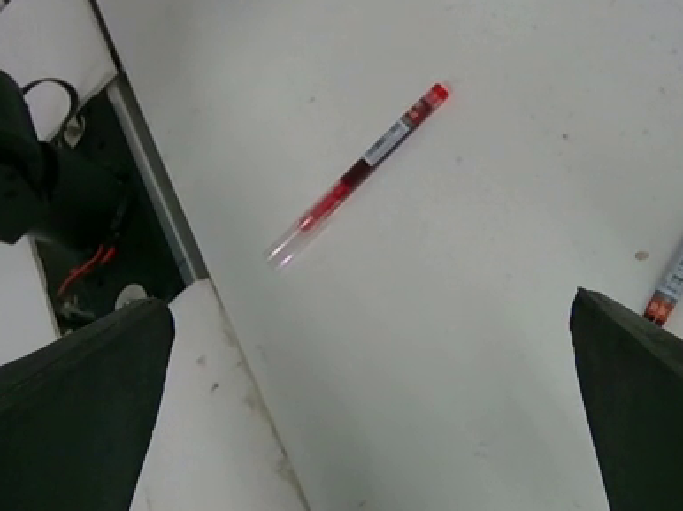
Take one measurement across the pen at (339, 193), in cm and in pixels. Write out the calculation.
Actual size ≈ 14.2 cm
Endpoints: (270, 263), (445, 88)
Size in pixels = √((445 − 270)² + (263 − 88)²) = 247 px
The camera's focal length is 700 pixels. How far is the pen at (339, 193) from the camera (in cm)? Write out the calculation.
Distance from the camera = focal length × actual size ÷ size in pixels = 700 × 14.2 ÷ 247 = 40.2 cm
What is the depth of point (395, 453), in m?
0.339
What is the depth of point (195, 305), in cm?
43.0
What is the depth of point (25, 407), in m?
0.091
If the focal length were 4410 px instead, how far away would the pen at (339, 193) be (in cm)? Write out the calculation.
Distance from the camera = focal length × actual size ÷ size in pixels = 4410 × 14.2 ÷ 247 = 253.5 cm
